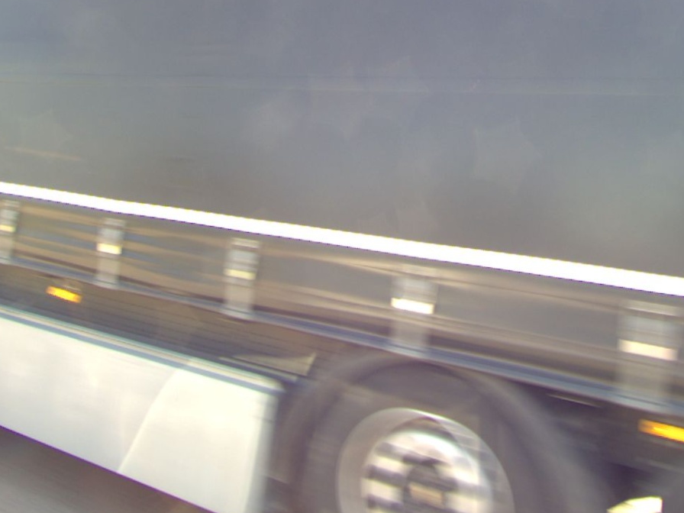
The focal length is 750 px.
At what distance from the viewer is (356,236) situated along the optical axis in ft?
9.04

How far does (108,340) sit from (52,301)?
0.74 m

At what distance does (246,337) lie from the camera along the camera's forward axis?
3.66 metres

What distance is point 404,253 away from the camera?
2.61 meters

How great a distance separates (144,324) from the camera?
4101mm

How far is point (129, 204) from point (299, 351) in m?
1.00

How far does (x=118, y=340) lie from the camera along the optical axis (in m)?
3.90

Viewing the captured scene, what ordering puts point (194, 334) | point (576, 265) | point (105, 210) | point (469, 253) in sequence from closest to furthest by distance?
point (576, 265) < point (469, 253) < point (194, 334) < point (105, 210)

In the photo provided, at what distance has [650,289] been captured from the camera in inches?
84.3

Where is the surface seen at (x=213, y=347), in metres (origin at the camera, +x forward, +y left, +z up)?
(3.83, 0.65, -0.44)

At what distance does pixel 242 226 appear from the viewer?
10.0 feet

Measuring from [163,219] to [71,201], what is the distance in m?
0.63

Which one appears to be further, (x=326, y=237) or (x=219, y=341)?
(x=219, y=341)

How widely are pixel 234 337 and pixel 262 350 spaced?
0.17 m

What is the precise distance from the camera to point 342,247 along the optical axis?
2781 millimetres

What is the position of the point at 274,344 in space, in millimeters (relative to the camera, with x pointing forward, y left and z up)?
(3593, 317, -400)

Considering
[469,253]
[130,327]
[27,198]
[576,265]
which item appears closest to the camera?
[576,265]

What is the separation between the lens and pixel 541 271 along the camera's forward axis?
7.53 feet

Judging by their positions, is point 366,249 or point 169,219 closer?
point 366,249

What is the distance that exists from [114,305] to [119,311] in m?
0.05

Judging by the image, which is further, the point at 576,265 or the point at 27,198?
the point at 27,198

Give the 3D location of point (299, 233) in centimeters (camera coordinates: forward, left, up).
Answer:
(290, 16, 9)

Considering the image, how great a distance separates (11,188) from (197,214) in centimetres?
129
